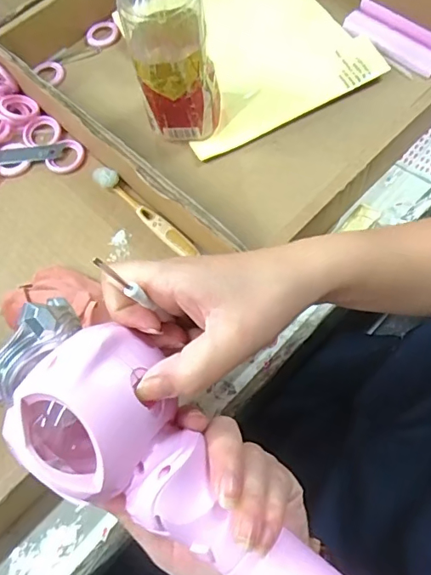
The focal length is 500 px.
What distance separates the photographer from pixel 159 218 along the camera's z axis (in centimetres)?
43.8

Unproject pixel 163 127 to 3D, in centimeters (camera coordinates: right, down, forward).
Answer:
(-4.8, -14.9, 45.9)

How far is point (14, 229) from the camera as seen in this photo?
1.511 feet

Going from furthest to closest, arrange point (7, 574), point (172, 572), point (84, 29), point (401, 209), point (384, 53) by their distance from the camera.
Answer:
point (84, 29)
point (384, 53)
point (401, 209)
point (7, 574)
point (172, 572)

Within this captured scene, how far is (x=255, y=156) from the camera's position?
464 millimetres

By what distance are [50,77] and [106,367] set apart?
0.411m

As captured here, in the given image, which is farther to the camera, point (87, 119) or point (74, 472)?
point (87, 119)

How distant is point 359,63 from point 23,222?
1.163ft

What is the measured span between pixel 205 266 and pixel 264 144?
0.809 feet

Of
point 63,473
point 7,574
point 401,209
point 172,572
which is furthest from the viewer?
point 401,209

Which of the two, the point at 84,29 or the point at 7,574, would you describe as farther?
the point at 84,29

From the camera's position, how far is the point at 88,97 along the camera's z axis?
510 millimetres

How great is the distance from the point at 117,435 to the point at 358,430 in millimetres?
267

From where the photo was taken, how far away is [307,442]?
0.460m

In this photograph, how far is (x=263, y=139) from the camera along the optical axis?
0.470m

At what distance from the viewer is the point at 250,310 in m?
0.253

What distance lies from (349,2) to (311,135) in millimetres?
213

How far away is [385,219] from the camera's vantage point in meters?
0.432

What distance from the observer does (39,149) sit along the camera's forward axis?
48.3 cm

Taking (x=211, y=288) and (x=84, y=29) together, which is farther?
(x=84, y=29)

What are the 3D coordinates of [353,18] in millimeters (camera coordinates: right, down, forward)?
(146, -285, 511)

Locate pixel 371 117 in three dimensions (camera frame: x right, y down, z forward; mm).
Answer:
(151, -165, 474)

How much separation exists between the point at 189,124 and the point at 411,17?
0.265 meters
